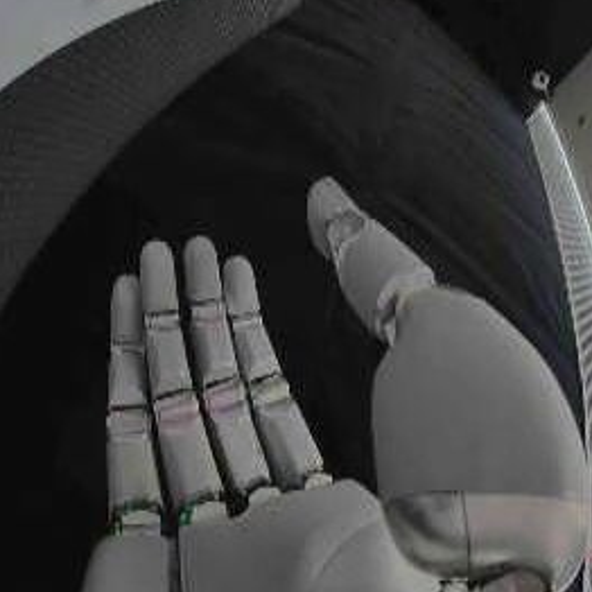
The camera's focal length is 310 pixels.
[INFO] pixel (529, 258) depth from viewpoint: 1164 mm
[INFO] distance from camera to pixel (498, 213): 1178 mm
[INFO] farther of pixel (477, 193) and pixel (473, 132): Pixel (473, 132)
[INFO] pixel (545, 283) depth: 1149 mm
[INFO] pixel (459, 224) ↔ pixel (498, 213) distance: 355 mm
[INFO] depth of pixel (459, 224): 1025 mm
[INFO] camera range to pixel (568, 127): 1617 mm
